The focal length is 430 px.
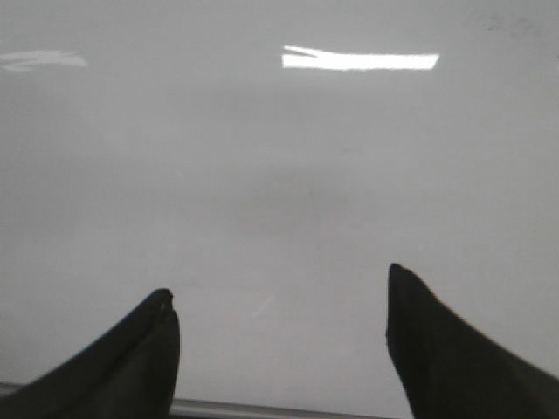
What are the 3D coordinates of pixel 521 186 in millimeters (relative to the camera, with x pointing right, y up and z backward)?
(181, 10, -322)

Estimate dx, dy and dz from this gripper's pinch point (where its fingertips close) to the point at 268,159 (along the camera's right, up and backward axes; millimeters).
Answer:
(-9, 63, -216)

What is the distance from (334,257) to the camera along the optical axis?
35.3 centimetres

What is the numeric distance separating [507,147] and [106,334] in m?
0.310

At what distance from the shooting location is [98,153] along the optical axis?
34.6cm

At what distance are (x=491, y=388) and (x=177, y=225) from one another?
0.314 meters

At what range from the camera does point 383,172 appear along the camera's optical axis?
328 mm

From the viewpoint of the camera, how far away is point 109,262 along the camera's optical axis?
37.8 centimetres

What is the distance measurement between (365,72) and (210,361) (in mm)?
289

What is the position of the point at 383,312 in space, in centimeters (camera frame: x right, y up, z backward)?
(9.0, -9.5, -36.4)

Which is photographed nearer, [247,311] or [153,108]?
[153,108]

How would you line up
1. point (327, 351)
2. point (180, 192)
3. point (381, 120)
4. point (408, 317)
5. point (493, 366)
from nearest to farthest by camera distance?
1. point (493, 366)
2. point (408, 317)
3. point (381, 120)
4. point (180, 192)
5. point (327, 351)

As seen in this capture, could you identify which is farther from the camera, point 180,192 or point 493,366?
point 180,192

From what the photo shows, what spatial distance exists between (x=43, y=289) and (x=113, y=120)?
0.177 metres

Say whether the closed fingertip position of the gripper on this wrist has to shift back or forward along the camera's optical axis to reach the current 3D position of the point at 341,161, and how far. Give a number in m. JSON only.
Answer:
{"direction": "forward", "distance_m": 0.212}

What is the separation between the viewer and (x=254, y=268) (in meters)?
0.364

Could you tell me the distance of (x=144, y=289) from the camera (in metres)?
0.384

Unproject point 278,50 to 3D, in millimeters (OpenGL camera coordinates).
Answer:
(1, 107, -308)

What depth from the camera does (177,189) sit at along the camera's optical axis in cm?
34.8

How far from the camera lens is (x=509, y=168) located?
12.55 inches

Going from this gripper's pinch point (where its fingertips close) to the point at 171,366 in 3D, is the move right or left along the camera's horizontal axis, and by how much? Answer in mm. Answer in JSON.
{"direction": "left", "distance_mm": 29}

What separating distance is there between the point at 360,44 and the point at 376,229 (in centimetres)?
14.0

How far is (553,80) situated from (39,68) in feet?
1.222

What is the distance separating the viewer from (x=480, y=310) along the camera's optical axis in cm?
35.5

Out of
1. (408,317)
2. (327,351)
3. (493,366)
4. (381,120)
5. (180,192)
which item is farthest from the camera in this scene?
(327,351)

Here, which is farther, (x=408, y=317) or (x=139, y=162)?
(x=139, y=162)

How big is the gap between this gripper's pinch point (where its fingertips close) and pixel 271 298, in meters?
0.261
